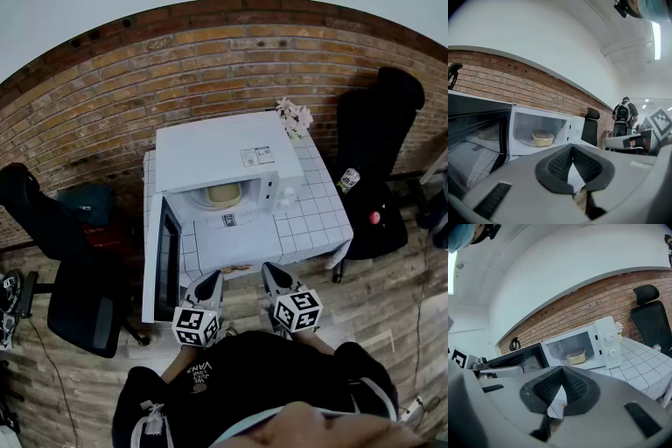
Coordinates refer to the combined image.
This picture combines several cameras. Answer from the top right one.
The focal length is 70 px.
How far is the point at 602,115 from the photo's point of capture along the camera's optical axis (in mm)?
1513

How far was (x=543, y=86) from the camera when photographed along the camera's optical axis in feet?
2.48

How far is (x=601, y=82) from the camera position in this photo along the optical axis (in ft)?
3.77

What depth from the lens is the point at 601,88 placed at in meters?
1.16

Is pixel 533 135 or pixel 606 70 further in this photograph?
pixel 606 70

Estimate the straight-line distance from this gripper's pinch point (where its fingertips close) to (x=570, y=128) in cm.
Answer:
31.5

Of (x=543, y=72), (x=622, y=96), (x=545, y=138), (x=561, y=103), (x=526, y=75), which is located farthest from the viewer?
(x=622, y=96)

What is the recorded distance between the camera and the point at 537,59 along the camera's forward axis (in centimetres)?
55.2

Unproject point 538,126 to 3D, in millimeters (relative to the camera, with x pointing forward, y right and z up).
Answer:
(587, -193, -131)

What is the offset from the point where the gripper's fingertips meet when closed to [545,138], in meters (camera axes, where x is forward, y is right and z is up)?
(0.245, -0.105, -0.093)

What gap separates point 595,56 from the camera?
3.348 feet

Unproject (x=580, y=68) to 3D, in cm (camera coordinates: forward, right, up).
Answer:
(82.5, 27.9, 64.6)

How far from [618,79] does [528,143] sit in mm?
3144

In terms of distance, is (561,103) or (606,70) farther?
(606,70)

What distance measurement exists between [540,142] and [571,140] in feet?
0.61

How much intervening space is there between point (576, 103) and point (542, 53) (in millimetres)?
812

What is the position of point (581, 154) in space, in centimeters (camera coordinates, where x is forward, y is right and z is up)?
(7.6, 2.7, -5.8)

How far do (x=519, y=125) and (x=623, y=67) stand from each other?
3239 mm

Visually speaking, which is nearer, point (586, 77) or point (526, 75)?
point (526, 75)

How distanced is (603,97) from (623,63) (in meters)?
1.76

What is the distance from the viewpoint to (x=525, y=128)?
532mm

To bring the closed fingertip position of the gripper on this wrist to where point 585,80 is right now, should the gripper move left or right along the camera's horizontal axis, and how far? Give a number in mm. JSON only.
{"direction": "right", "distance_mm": 356}

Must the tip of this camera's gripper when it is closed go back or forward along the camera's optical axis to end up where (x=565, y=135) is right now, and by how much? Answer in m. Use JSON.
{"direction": "forward", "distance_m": 0.294}

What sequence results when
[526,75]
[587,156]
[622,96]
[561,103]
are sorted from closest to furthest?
[587,156], [526,75], [561,103], [622,96]

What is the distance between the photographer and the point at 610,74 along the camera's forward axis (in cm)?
140.4

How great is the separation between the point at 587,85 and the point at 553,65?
1.958ft

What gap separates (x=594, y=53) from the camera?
1.02m
